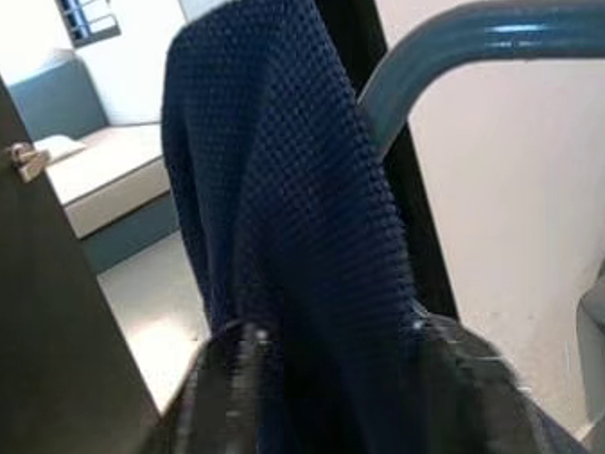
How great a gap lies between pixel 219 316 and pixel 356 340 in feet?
0.101

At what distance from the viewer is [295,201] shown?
105 millimetres

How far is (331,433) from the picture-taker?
10.6 centimetres

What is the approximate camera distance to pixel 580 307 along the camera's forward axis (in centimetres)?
110.8

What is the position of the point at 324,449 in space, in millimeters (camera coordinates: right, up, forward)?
(3, -33, 107)

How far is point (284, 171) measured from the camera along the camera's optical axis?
0.345 feet

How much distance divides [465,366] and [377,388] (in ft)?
0.054

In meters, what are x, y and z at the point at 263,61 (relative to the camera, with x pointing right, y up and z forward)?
(-0.006, 0.024, 0.105)

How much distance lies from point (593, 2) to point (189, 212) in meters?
0.071

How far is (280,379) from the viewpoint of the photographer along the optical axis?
0.106m

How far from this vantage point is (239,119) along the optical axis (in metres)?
0.109

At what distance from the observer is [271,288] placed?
111mm

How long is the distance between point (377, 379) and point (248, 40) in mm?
52

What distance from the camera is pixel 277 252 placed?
0.358 ft

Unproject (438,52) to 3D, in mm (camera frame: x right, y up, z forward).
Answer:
(18, 23, 98)

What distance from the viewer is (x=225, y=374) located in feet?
0.289

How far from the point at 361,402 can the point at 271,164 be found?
0.036m
